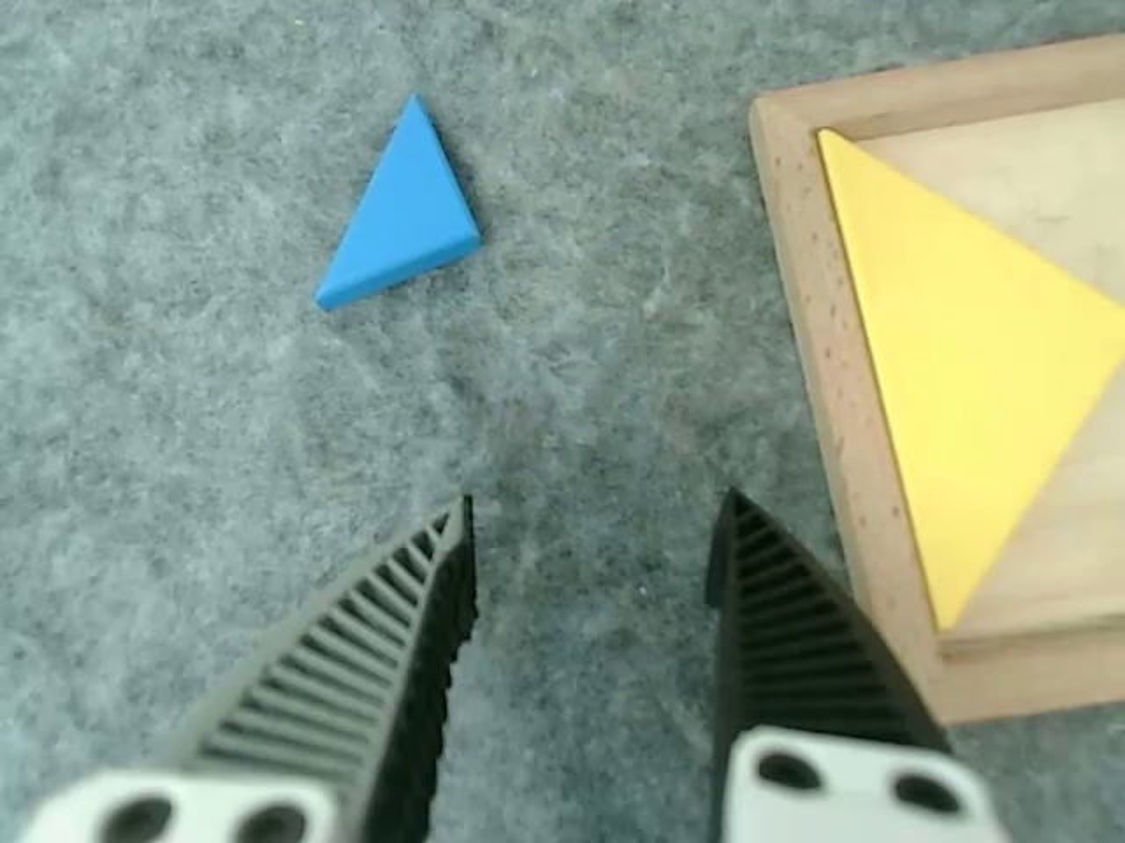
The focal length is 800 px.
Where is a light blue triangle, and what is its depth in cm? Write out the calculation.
Location: (399, 213)
Opposite edges: (360, 197), (473, 250)
Apparent size = sqrt((473 - 360)^2 + (250 - 197)^2) = 125 px
Actual size: about 2.4 cm
Depth = focal length * actual size / apparent size = 800 * 2.4 / 125 = 15.4 cm
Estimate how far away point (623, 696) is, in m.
0.140
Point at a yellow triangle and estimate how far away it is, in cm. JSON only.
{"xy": [967, 350], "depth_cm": 13.9}
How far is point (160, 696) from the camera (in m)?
0.145
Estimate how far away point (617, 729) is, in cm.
13.9
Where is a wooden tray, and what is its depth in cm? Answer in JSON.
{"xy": [807, 281], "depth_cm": 14.4}
